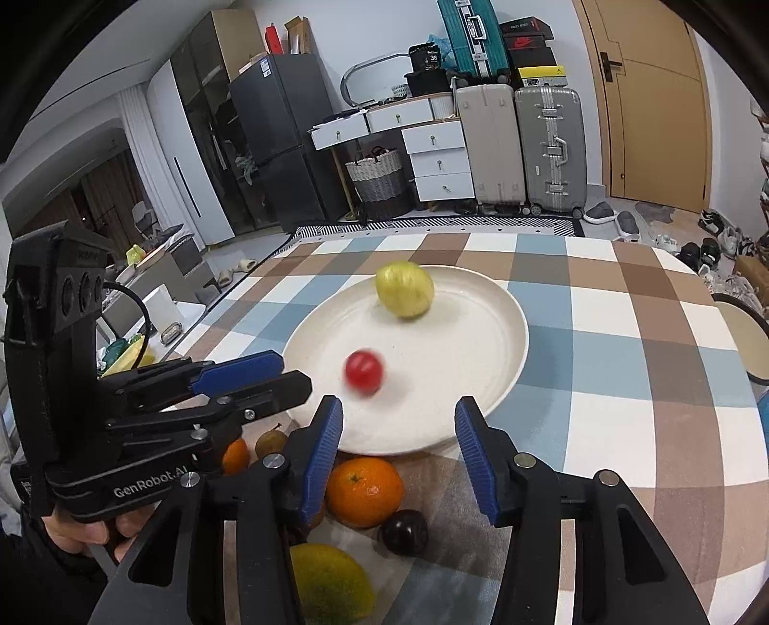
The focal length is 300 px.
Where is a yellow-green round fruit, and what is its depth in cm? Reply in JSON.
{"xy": [405, 289], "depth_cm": 26.0}
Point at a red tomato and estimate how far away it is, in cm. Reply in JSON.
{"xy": [364, 370], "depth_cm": 21.3}
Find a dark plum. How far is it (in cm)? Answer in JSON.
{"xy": [404, 531], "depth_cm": 12.6}
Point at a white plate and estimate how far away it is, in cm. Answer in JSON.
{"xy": [481, 346], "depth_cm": 23.4}
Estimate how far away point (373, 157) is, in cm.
172.7
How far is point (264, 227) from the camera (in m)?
2.587
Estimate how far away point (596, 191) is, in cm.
160.8
